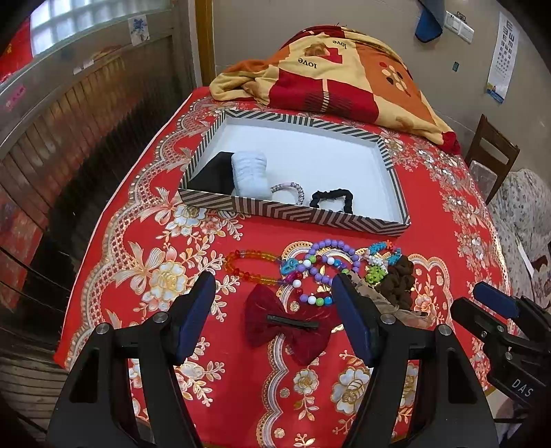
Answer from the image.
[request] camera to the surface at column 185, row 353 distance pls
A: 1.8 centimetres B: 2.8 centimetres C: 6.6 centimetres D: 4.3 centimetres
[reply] C
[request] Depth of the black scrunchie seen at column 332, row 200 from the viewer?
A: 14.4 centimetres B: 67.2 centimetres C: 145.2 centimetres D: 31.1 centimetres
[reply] D
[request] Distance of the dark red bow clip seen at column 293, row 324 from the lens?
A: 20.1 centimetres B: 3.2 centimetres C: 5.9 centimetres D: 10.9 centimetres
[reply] A
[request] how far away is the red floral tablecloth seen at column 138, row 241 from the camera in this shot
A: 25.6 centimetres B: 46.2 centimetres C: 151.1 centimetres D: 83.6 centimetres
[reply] A
